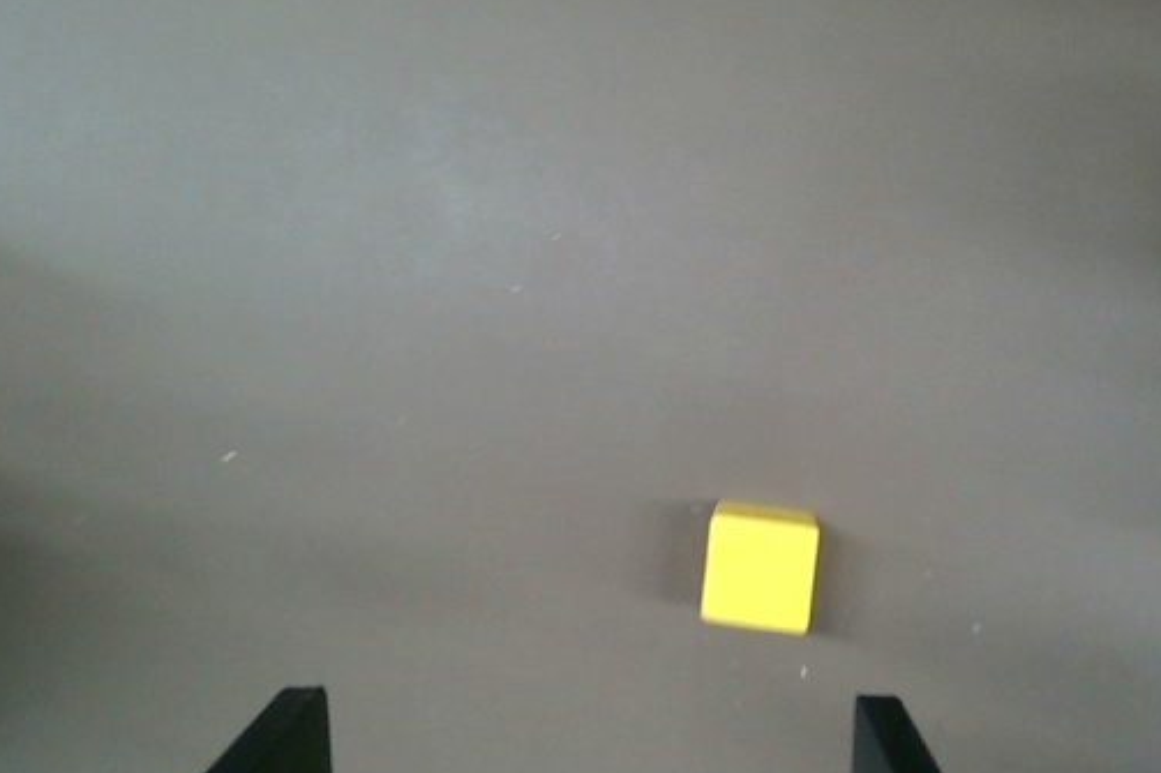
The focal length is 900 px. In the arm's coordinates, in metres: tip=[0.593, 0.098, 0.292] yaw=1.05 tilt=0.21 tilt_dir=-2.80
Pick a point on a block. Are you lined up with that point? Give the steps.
Block: at (760, 568)
Spot straight below the gripper: (717, 530)
Error right in the image ≈ 0.019 m
Error up in the image ≈ -0.018 m
Image right, in the arm's axes = (cos(yaw), sin(yaw)) = (cos(1.05), sin(1.05)) = (0.498, 0.867)
Image up, in the arm's axes = (-sin(yaw), cos(yaw)) = (-0.867, 0.498)
Move = error right × image right + error up × image up = 0.019 × (0.498, 0.867) + (-0.018) × (-0.867, 0.498) = (0.025, 0.008) m
Target = tip + move = (0.593, 0.098) + (0.025, 0.008) = (0.618, 0.106) m
Distance to move = √(0.025² + 0.008²) = 0.026 m
Lined up (within 0.02 m)? 0.026 ≥ 0.02, so no
